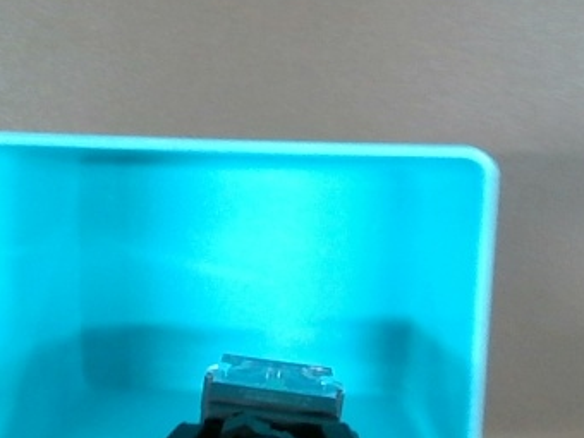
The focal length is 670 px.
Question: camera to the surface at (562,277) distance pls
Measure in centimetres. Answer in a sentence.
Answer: The surface at (562,277) lies at roughly 26.1cm from the camera.

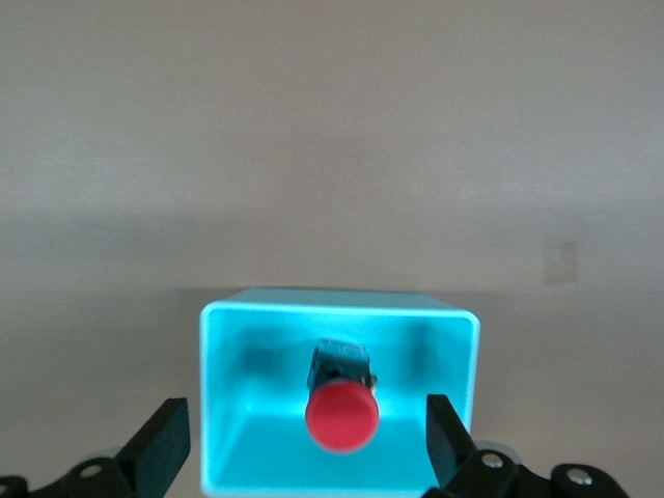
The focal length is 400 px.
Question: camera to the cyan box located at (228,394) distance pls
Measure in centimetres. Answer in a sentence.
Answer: The cyan box located at (228,394) lies at roughly 25.7cm from the camera.

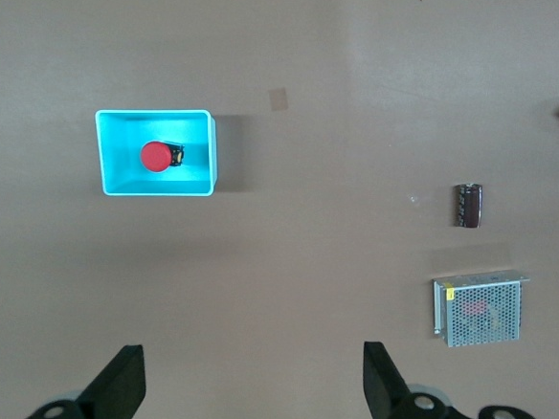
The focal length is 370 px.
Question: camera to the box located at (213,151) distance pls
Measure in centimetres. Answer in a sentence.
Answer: The box located at (213,151) lies at roughly 50.7cm from the camera.

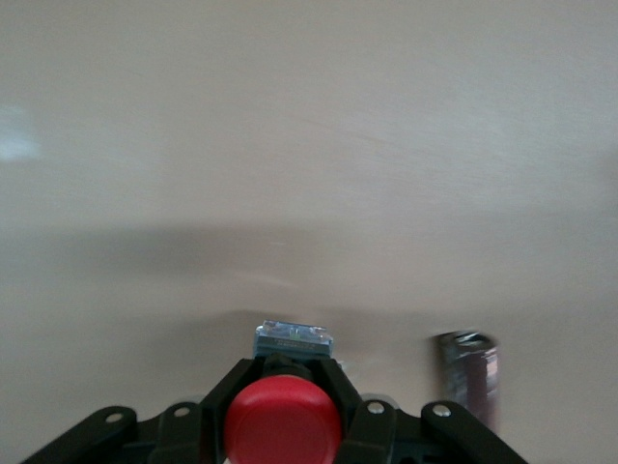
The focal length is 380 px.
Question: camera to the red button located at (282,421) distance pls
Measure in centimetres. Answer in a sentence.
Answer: The red button located at (282,421) lies at roughly 10.6cm from the camera.

